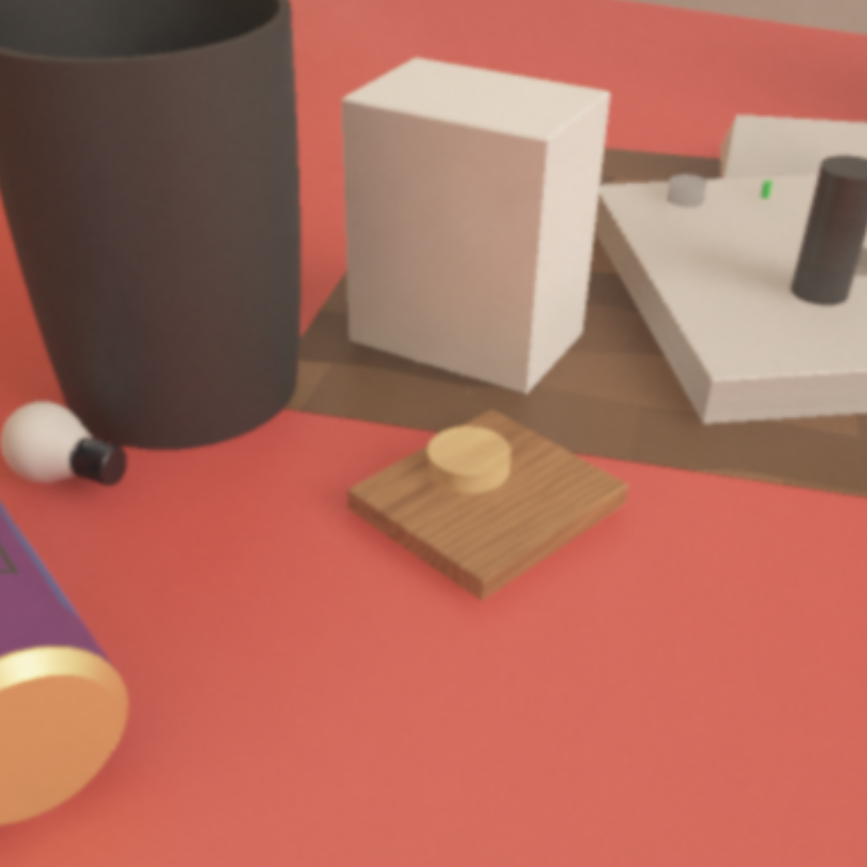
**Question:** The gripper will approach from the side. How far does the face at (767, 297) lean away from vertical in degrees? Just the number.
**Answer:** 90

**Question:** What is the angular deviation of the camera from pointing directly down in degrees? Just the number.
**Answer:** 55

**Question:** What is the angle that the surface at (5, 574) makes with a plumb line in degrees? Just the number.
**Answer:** 61

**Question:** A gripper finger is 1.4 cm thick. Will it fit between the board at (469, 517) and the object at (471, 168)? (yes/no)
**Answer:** yes

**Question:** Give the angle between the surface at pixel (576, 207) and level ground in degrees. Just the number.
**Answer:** 90

